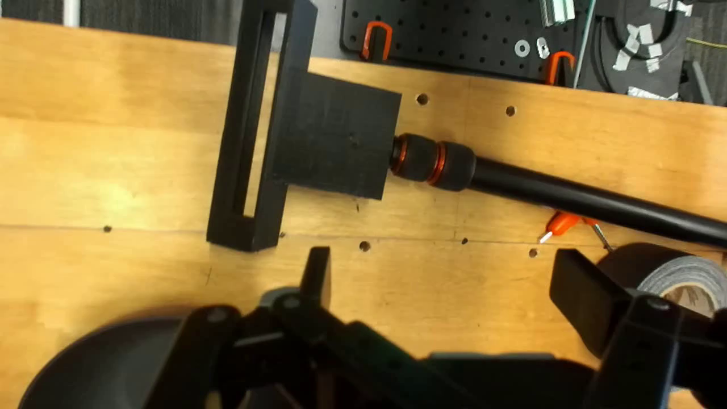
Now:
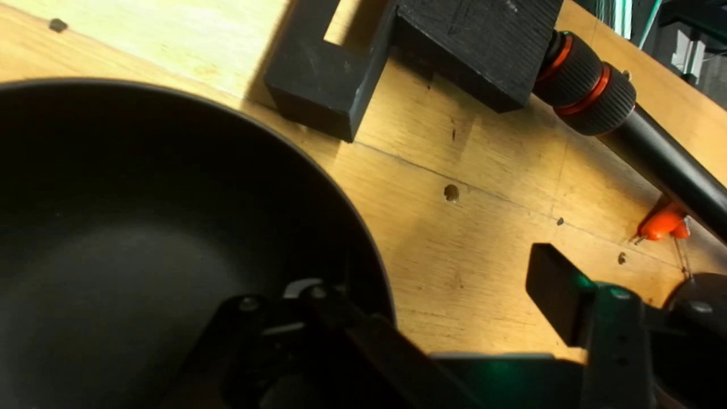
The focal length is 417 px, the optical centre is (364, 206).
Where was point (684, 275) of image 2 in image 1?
[607, 250]
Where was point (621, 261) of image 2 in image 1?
[533, 255]
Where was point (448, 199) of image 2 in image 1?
[364, 250]
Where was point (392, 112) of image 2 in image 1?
[307, 208]
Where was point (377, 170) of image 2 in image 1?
[305, 248]
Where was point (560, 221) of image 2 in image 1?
[464, 241]
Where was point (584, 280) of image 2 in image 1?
on the gripper
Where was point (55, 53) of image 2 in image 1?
[113, 242]
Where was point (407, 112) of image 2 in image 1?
[319, 205]
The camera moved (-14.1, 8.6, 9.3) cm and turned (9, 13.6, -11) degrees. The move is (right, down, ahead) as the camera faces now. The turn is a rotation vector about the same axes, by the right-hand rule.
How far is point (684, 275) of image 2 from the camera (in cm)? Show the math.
Same point in image 1: (607, 250)
Lens distortion: small
Corrected for the turn = (607, 250) rotated by (-9, -13.6, 11) degrees = (477, 344)
Shift in x = 477 - 684 = -207 px
Pixels from centre = 477 - 364 = 113 px
Depth = (focal length * move right - pixels from centre * move ahead) / shift = (417 * (-14.1) - 113 * 9.3) / (-207) = (-5879.7 - 1050.9) / (-207) = -6930.6 / (-207) = 33.5 cm
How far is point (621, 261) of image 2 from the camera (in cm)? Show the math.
Same point in image 1: (533, 255)
Lens distortion: small
Corrected for the turn = (533, 255) rotated by (-9, -13.6, 11) degrees = (412, 340)
Shift in x = 412 - 621 = -209 px
Pixels from centre = 412 - 364 = 48 px
Depth = (focal length * move right - pixels from centre * move ahead) / shift = (417 * (-14.1) - 48 * 9.3) / (-209) = (-5879.7 - 446.4) / (-209) = -6326.1 / (-209) = 30.3 cm
